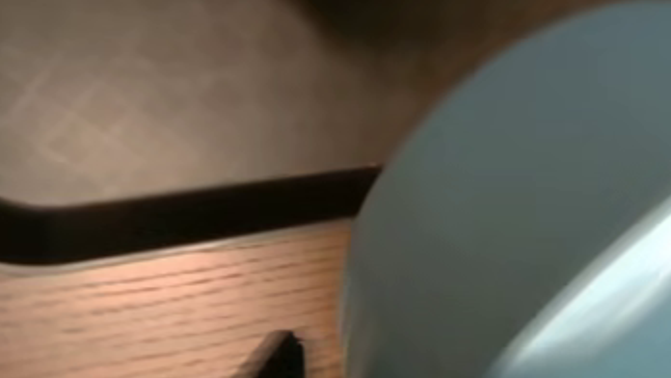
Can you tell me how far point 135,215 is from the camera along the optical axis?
200 mm

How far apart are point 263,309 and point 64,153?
9.7 centimetres

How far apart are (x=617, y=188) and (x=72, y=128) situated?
0.16 meters

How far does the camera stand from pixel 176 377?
0.807 feet

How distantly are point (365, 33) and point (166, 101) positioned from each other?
6.6cm

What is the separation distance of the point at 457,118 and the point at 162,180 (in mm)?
130

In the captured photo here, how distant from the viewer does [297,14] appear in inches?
7.42

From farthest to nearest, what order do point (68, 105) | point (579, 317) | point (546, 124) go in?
1. point (68, 105)
2. point (579, 317)
3. point (546, 124)

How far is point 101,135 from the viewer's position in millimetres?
186

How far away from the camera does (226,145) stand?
0.663ft

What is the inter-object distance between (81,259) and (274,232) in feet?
0.20

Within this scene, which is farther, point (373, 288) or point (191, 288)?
point (191, 288)

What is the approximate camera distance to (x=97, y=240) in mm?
195

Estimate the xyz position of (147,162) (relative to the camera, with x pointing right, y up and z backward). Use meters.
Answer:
(-0.058, 0.008, -0.196)

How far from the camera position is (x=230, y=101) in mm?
195

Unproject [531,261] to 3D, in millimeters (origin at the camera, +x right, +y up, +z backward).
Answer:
(22, -8, -69)

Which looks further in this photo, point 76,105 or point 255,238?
point 255,238

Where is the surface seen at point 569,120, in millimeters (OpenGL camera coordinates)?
(29, 9, -77)

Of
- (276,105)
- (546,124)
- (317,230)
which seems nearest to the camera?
(546,124)

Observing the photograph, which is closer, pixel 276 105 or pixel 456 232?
pixel 456 232

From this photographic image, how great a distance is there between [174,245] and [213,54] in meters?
0.06

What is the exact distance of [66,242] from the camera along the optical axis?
19.2 cm

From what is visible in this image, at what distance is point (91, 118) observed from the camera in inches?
7.20
